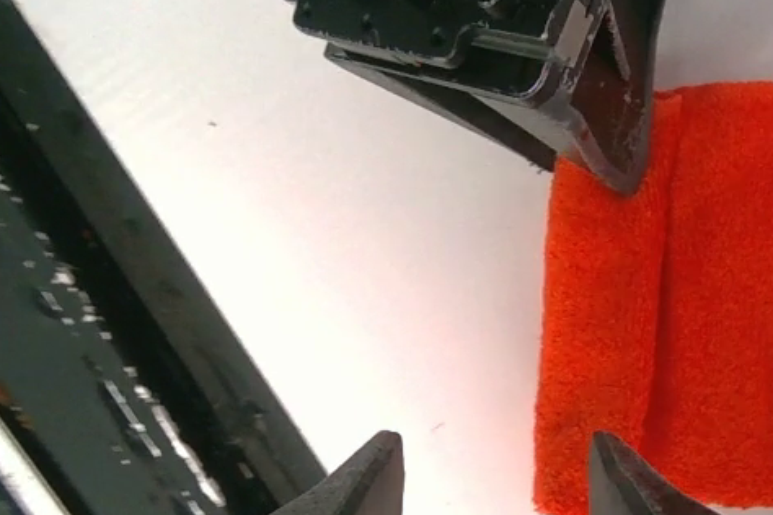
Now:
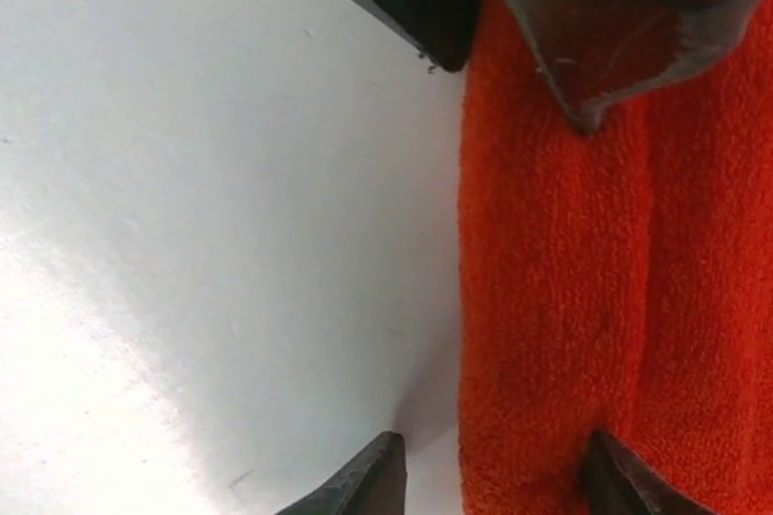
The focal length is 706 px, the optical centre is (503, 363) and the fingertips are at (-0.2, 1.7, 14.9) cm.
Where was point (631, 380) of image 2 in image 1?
[648, 362]
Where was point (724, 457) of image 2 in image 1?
[742, 434]
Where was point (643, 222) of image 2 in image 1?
[656, 249]
